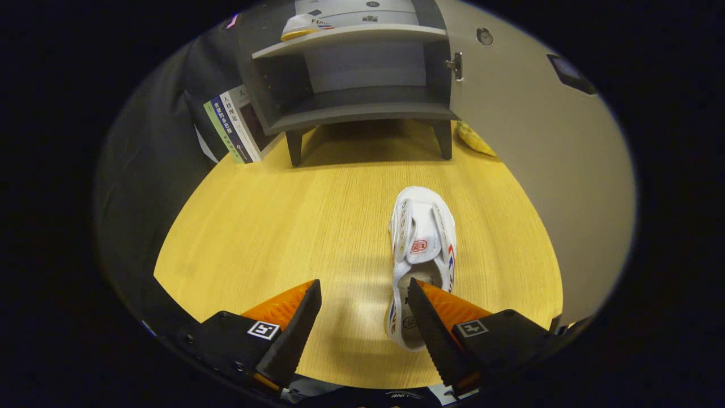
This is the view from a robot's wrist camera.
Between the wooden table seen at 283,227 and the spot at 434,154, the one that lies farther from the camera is the spot at 434,154.
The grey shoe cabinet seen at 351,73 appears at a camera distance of 0.377 meters.
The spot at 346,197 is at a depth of 0.315 meters.
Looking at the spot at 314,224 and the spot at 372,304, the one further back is the spot at 314,224.
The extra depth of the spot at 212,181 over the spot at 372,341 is 0.276 meters.
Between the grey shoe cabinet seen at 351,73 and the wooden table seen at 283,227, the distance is 0.487 meters.
